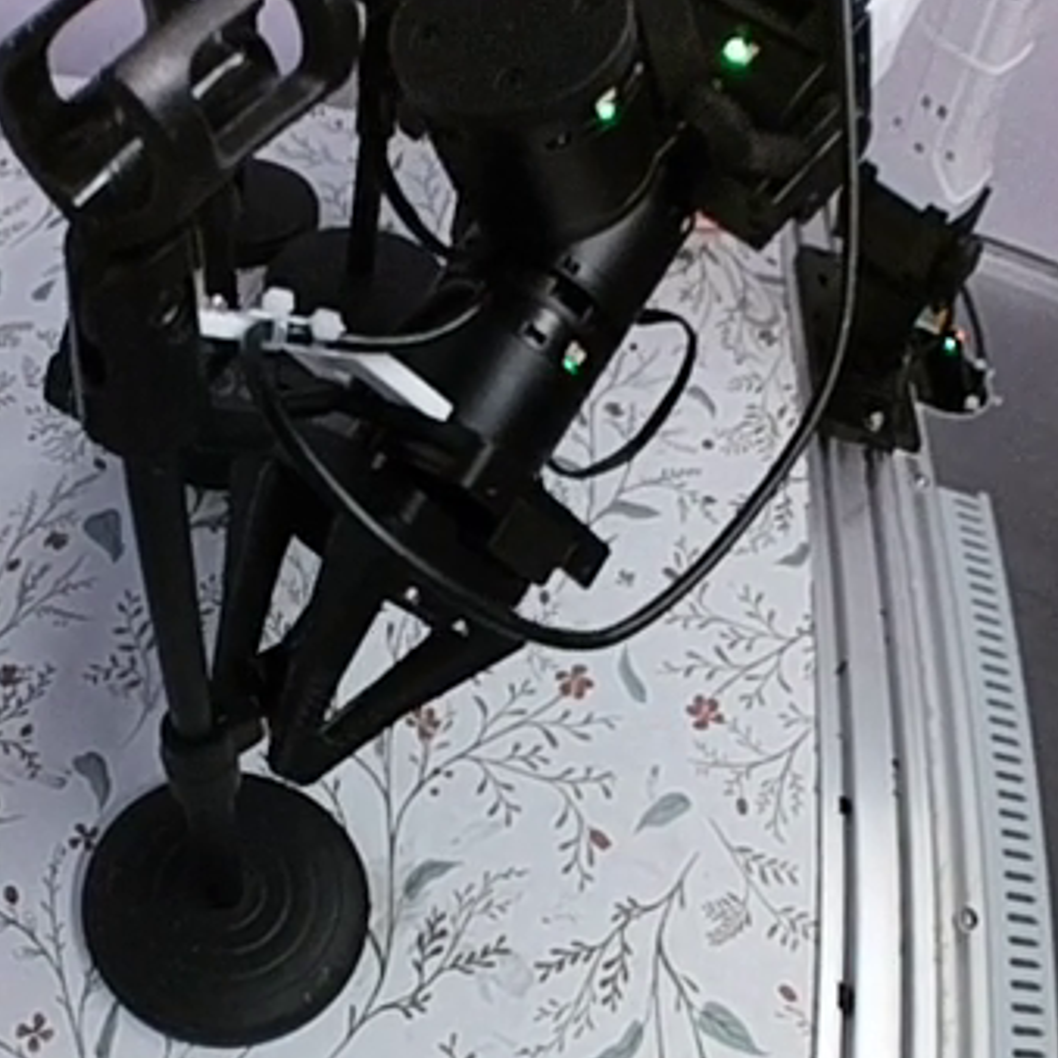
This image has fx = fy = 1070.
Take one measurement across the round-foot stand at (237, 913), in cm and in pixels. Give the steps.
Real size ≈ 11.0 cm
Edges: (84, 930), (366, 899)
Apparent size = √((366 − 84)² + (930 − 899)²) = 284 px
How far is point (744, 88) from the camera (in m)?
0.27
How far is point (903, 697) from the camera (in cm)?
50.3
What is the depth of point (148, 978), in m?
0.37
